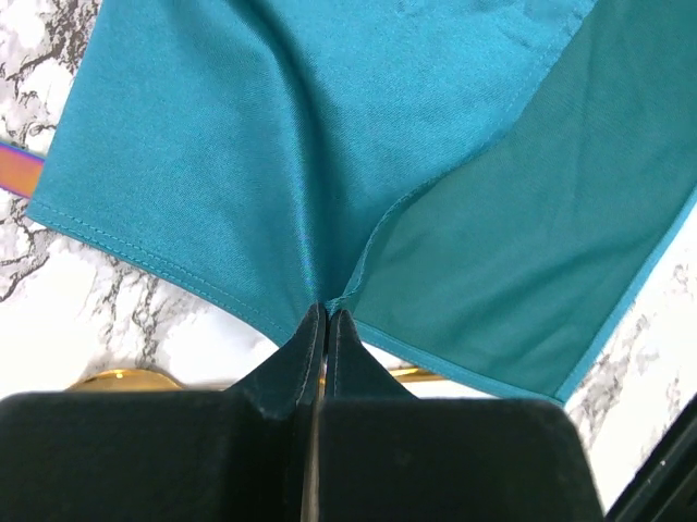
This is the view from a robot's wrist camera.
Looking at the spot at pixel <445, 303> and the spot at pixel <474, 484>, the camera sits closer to the spot at pixel <474, 484>.
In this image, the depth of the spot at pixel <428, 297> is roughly 22 centimetres.
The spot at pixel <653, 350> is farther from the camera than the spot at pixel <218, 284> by 5 centimetres.
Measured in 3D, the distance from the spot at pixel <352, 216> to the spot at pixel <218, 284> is 7 centimetres.
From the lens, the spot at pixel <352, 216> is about 19 centimetres away.
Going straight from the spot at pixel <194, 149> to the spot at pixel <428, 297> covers 13 centimetres.
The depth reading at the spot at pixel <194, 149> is 18 centimetres.
